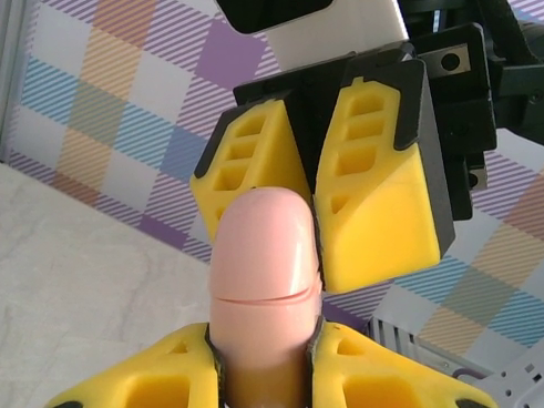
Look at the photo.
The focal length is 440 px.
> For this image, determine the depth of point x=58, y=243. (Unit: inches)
Approximately 23.3 inches.
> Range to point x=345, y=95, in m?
About 0.131 metres.
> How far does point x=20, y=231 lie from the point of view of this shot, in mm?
Roughly 582 millimetres.
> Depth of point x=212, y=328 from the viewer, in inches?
About 3.3 inches from the camera.
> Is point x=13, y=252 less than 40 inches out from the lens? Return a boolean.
True
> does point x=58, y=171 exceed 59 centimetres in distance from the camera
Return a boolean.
True
